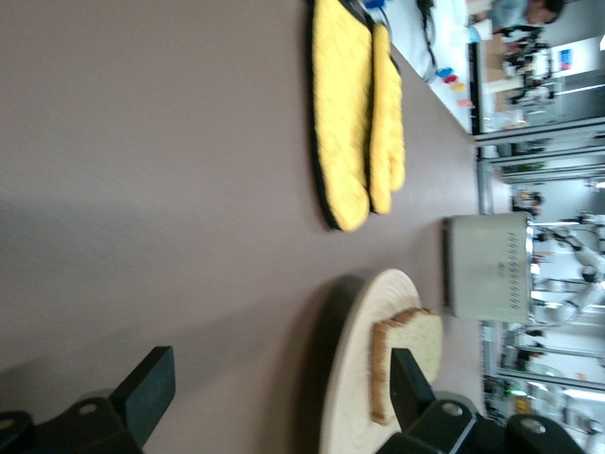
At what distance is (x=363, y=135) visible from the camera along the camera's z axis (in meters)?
0.416

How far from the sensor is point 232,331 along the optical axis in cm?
24.5

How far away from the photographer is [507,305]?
31.29 inches

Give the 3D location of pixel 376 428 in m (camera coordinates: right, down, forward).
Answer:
(0.085, 0.237, 0.435)

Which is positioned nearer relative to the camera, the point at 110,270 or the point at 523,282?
the point at 110,270

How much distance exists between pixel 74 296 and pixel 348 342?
0.666ft

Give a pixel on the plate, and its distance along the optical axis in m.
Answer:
(354,379), 0.369 m

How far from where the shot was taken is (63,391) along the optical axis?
0.508 ft

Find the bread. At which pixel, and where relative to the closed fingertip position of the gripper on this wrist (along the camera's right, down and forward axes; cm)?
(417, 341), offset (14.7, 7.4, 28.3)

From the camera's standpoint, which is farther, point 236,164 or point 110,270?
point 236,164

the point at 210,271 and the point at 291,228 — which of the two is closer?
the point at 210,271

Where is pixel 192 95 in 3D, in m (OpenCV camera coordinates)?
(-0.069, -0.083, 0.221)

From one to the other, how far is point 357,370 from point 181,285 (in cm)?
23.5

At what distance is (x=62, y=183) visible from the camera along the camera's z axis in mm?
158

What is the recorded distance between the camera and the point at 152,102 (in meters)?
0.198

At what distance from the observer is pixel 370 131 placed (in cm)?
43.3

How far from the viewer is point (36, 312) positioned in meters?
0.147

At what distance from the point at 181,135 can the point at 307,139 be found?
14.6 centimetres

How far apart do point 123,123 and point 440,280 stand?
775mm
